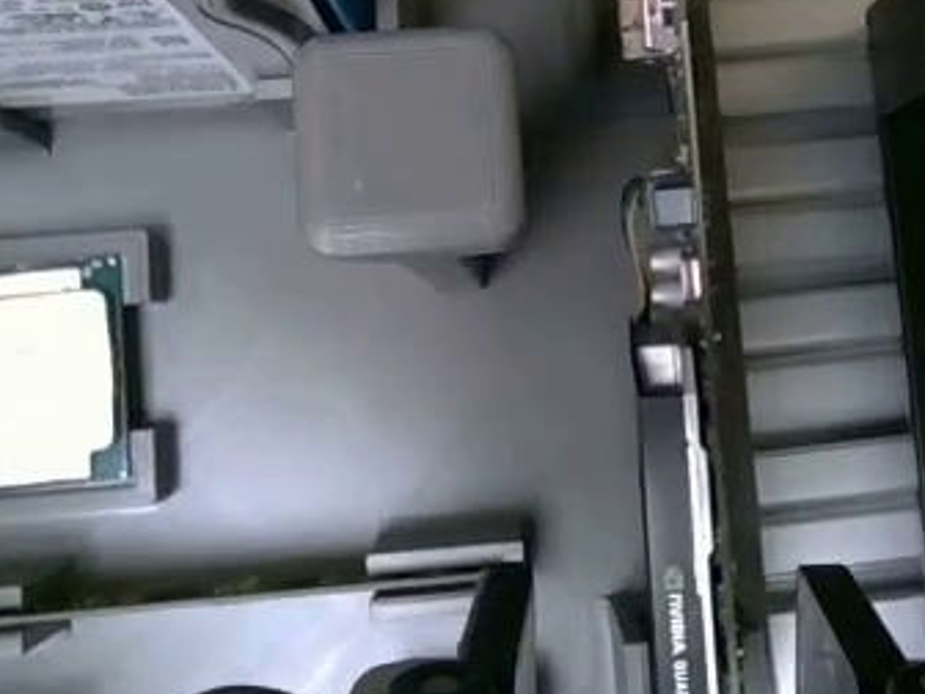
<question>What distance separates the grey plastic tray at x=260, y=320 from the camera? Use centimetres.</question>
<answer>It's about 27.0 cm away.</answer>
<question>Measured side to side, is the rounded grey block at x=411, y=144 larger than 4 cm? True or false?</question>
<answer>False.</answer>
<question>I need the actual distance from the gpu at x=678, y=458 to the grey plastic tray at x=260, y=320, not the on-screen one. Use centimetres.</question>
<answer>Straight line: 12.5 cm.</answer>
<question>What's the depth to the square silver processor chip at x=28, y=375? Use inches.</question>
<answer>About 9.9 in from the camera.</answer>
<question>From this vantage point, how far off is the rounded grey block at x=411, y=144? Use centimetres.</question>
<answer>Approximately 13.6 cm.</answer>
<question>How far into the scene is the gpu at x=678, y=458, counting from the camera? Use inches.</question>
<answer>About 7.7 in from the camera.</answer>
